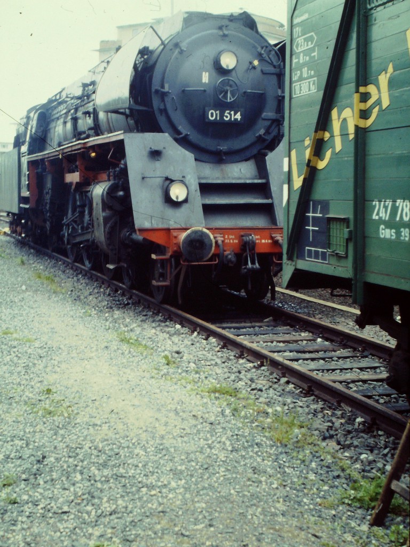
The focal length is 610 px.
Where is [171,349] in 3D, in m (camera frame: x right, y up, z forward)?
(-0.35, -0.78, 6.23)

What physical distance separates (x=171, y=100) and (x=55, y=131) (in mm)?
6685

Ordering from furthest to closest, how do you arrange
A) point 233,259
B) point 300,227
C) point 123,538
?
point 233,259
point 300,227
point 123,538

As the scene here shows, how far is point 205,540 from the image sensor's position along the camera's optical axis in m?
2.84

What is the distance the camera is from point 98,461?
3.62m

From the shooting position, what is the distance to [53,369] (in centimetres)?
544

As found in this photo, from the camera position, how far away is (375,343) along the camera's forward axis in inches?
230

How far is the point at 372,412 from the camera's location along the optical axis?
4312 millimetres

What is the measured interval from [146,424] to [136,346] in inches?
86.5

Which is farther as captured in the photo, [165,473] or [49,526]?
[165,473]

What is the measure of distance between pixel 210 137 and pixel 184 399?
445 cm

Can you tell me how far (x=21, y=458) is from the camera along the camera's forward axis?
366cm

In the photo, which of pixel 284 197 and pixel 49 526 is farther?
pixel 284 197

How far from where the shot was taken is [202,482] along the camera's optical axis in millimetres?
3393

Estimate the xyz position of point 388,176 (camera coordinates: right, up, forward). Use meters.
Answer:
(1.02, 0.54, 3.39)

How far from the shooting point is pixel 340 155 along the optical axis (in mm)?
3779

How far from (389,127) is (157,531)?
2406mm

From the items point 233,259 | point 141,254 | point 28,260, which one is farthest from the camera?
point 28,260

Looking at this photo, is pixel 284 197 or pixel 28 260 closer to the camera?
pixel 284 197

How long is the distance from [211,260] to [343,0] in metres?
4.29

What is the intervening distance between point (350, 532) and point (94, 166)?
8016mm

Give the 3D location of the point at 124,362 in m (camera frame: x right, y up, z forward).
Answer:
(-0.76, -0.83, 5.72)

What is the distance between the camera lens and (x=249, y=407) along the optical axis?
4617 mm
